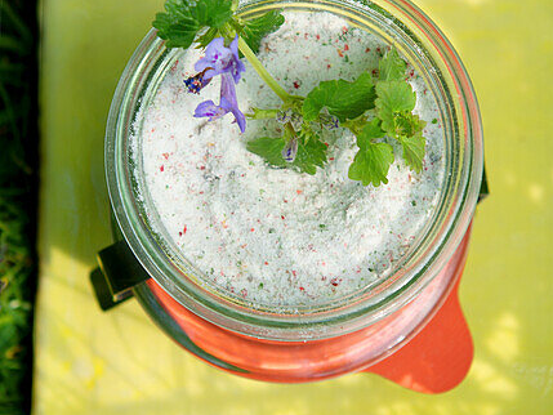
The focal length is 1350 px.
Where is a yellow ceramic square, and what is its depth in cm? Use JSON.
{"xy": [526, 240], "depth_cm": 31.6}
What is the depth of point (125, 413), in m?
0.317
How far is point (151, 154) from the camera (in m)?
0.275
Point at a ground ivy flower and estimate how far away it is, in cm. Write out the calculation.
Location: (224, 72)
Opposite edges: (218, 38), (219, 114)
Span in pixels = sqrt((219 - 218)**2 + (114 - 38)**2) = 76 px
Actual span ~ 1.4 cm
Distance = focal length * actual span / span in pixels = 1350 * 1.4 / 76 = 24.9 cm
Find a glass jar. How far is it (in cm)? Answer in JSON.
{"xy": [338, 316], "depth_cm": 26.6}
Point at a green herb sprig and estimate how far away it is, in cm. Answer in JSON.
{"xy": [244, 36], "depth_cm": 25.9}
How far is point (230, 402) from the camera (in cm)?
31.6
